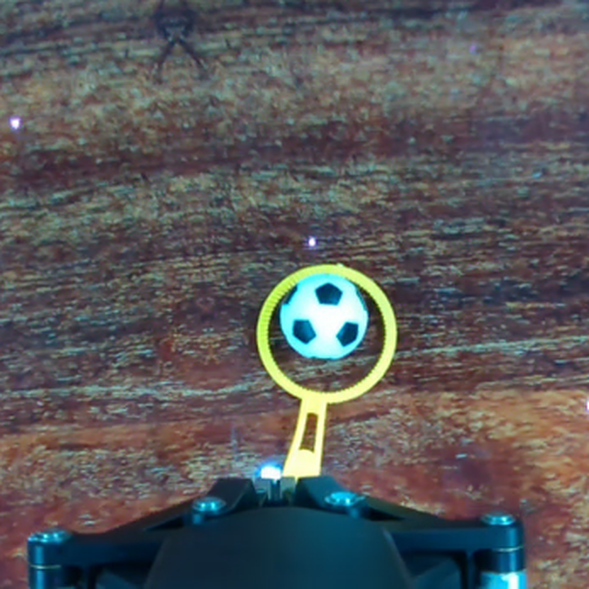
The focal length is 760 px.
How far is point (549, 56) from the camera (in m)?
0.32
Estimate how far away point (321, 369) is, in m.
0.33
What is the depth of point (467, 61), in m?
0.32
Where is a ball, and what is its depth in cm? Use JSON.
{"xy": [321, 311], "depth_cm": 29.2}
